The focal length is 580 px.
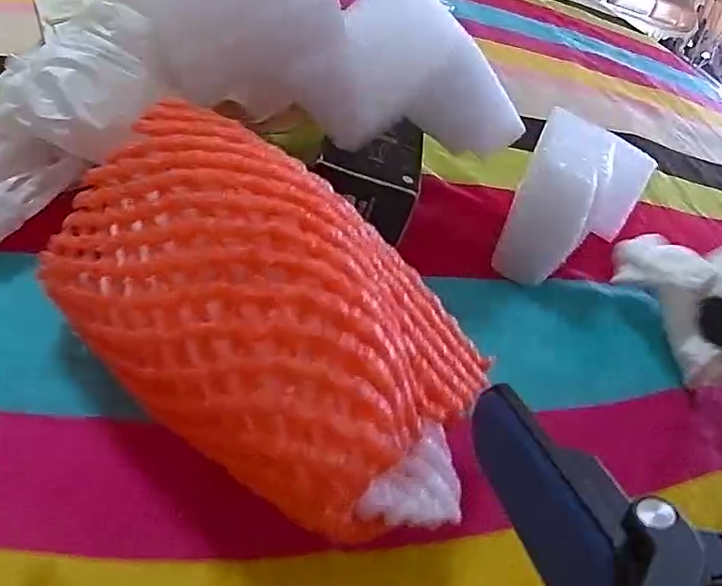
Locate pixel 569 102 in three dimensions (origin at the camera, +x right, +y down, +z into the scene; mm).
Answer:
(167, -139, 411)

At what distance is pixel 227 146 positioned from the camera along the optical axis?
14.3 cm

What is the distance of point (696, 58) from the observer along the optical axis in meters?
3.805

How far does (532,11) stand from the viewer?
0.575m

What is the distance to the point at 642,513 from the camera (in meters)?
0.078

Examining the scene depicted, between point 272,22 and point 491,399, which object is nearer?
point 491,399

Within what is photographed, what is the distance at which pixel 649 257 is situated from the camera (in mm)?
237

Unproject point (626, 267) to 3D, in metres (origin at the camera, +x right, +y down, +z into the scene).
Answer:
(0.121, -0.008, 0.243)

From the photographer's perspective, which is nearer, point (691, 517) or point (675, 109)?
point (691, 517)

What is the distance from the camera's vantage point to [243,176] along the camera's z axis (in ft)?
0.448

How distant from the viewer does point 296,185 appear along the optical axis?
0.139 m

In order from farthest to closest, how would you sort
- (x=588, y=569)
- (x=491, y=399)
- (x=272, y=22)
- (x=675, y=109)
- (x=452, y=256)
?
(x=675, y=109) > (x=452, y=256) > (x=272, y=22) > (x=491, y=399) > (x=588, y=569)

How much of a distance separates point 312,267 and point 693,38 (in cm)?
492.6

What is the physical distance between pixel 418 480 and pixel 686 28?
4.785 metres

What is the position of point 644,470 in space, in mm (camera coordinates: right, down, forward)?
(109, 68, 194)

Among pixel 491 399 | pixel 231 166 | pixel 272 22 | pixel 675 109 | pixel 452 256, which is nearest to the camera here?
pixel 491 399

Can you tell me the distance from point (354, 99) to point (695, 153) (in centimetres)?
39.6

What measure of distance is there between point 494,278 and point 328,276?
13.0cm

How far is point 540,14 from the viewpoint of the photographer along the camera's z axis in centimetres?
58.3

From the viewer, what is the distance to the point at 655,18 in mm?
3431

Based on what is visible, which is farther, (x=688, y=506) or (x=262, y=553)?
(x=688, y=506)

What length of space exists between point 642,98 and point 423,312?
47.5 centimetres

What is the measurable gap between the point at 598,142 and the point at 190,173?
0.638 feet
